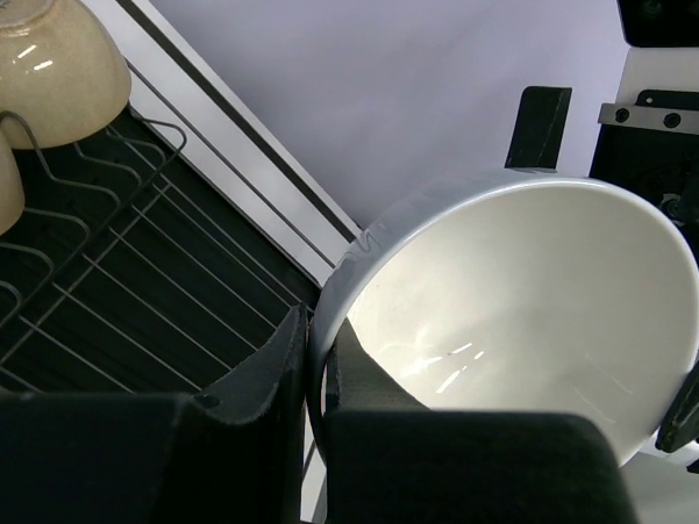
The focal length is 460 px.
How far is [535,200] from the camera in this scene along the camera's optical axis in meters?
0.14

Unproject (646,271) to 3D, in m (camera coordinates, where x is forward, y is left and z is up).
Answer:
(0.141, -0.092, -0.003)

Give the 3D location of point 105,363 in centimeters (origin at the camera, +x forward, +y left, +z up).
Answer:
(30.6, 16.8, -6.9)

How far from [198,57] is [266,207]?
0.27 metres

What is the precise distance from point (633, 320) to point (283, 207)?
302mm

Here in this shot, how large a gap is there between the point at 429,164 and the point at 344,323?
54.9cm

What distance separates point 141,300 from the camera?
0.34 m

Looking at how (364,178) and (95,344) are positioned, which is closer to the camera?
(95,344)

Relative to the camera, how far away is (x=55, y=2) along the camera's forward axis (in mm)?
267

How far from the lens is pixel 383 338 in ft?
0.57

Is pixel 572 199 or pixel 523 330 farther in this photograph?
pixel 523 330

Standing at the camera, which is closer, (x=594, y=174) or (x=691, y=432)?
(x=691, y=432)

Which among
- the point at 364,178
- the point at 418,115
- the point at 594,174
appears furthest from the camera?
the point at 364,178

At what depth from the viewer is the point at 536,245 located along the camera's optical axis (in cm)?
15.9

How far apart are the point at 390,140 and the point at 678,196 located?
0.46m

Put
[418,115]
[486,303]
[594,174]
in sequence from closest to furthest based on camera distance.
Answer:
[486,303] < [594,174] < [418,115]

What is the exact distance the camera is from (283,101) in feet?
2.02

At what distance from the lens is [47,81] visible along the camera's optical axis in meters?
0.26

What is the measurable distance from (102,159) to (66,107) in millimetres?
87

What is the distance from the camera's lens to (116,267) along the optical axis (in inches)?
13.19

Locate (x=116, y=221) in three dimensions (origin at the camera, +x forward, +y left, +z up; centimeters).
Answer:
(34.8, 18.0, 3.2)

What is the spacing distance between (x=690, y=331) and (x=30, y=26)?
346mm

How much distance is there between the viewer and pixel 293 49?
566 mm
